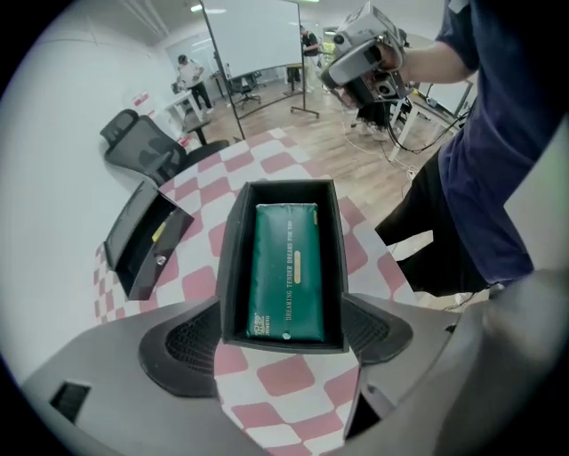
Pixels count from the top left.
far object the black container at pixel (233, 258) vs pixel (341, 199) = pixel (341, 199)
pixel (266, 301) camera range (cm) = 12.6
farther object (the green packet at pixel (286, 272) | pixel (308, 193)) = pixel (308, 193)
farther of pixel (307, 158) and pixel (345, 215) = pixel (307, 158)
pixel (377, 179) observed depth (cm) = 112.2
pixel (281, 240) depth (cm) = 15.0
